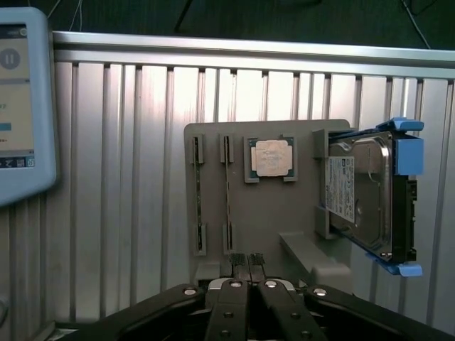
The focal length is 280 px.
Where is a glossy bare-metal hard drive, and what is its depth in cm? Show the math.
Position in the image: (370, 200)
Edges: (370, 133), (370, 251)
Size in the image = 251 - 133 = 118 px
Real size ~ 9.8 cm
Distance from the camera = focal length * real size / size in the image = 280 * 9.8 / 118 = 23.3 cm
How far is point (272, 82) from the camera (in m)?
0.354
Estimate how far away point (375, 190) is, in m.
0.221
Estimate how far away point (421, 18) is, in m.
1.173
